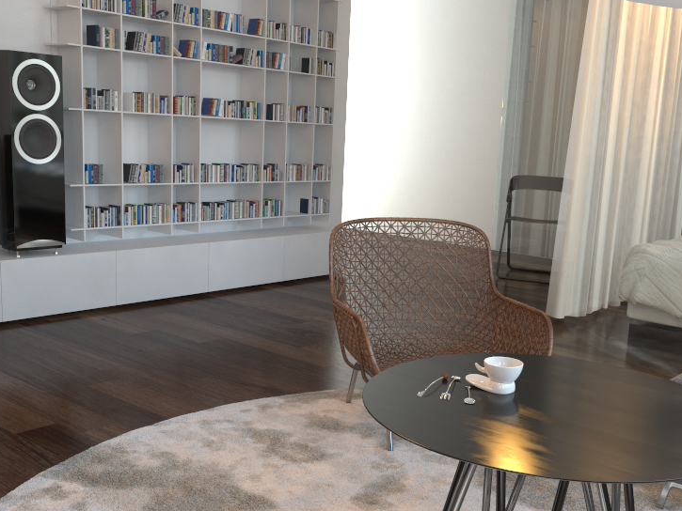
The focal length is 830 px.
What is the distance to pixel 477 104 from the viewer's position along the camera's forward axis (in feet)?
25.6

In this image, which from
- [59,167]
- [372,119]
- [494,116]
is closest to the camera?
[59,167]

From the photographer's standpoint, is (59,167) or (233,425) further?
(59,167)

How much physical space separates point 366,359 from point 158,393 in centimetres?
97

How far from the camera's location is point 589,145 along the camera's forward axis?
3.63m

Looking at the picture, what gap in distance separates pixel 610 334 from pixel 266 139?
2.97 meters

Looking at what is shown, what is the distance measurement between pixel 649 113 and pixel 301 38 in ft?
9.35

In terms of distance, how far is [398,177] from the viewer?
8.50 metres

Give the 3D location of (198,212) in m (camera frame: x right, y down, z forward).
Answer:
(-0.87, -0.26, 5.19)

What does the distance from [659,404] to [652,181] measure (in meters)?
1.82

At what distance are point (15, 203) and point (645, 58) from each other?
3.02 m

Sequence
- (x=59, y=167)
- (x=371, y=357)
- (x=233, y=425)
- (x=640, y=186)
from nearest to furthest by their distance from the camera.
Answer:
1. (x=371, y=357)
2. (x=233, y=425)
3. (x=640, y=186)
4. (x=59, y=167)

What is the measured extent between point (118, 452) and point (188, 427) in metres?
0.29

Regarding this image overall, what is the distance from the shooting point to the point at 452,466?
2.61m

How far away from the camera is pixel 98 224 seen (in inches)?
185

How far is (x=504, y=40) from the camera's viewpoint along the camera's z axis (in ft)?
24.8

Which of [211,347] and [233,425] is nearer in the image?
[233,425]

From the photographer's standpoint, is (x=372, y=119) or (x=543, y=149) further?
(x=372, y=119)

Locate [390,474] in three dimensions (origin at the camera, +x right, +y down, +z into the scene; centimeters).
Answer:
(15, 68, 253)

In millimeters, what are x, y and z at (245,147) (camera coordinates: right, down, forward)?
(-626, -718, 5615)

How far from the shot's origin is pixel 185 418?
2978mm

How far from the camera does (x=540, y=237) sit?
12.6ft

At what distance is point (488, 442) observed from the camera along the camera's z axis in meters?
1.58
